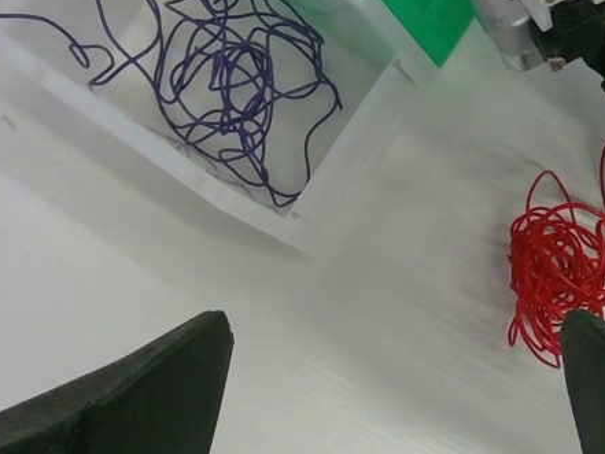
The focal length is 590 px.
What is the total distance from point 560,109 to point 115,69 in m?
0.256

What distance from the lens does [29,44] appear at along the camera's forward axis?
0.996ft

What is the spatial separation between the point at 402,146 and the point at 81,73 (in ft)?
0.565

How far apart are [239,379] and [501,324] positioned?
15.4 centimetres

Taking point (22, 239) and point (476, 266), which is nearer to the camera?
point (476, 266)

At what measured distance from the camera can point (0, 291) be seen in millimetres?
378

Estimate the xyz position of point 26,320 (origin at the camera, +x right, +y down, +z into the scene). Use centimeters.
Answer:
(-15.9, 5.5, 37.5)

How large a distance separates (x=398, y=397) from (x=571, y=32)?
0.749ft

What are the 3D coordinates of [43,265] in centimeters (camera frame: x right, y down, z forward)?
(-14.9, 2.3, 37.4)

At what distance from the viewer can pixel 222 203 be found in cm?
28.1

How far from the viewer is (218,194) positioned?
10.99 inches

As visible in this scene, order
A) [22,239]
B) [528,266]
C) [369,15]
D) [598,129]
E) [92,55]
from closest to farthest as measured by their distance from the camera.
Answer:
1. [369,15]
2. [528,266]
3. [598,129]
4. [92,55]
5. [22,239]

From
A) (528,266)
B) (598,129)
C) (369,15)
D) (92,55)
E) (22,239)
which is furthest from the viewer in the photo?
(22,239)

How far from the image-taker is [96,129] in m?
0.371

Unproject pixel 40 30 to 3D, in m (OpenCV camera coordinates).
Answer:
(-0.121, -0.092, 0.306)

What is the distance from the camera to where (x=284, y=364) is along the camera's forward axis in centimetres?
34.6

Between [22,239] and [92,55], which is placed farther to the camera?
[22,239]

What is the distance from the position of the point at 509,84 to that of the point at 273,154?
0.464 ft

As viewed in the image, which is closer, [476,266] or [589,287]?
[589,287]

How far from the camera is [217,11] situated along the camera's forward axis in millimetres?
354

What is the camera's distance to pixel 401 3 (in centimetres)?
27.8

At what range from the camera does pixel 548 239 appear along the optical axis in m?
0.294

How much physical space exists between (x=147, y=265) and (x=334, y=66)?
0.158 metres
